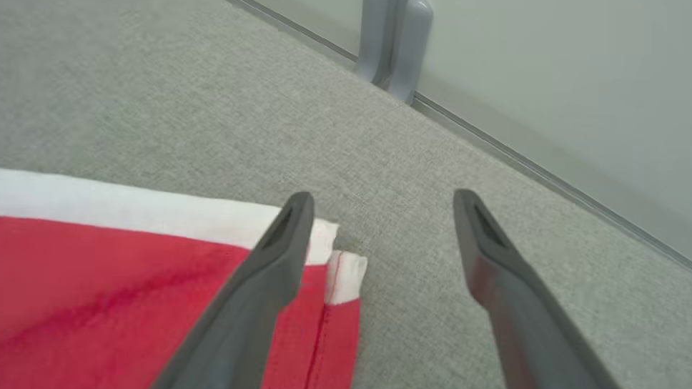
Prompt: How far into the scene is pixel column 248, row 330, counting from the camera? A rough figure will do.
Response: around 69mm

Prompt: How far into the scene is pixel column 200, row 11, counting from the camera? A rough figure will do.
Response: around 238mm

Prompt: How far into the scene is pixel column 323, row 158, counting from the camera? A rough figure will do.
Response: around 199mm

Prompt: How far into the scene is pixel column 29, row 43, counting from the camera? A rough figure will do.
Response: around 225mm

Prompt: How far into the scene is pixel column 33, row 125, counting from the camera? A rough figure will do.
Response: around 197mm

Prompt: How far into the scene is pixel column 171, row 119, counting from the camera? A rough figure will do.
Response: around 207mm

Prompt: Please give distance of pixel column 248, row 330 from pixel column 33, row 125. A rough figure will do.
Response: around 210mm

